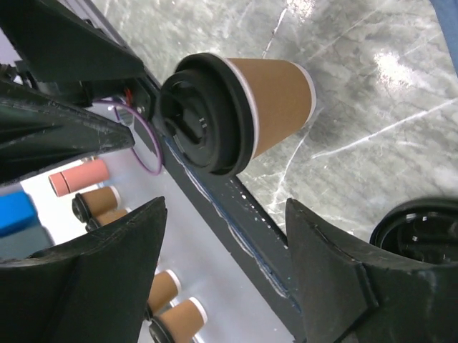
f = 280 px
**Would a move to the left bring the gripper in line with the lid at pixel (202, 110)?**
Yes

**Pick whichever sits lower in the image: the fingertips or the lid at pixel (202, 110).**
The fingertips

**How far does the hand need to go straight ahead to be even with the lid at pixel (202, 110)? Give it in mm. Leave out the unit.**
63

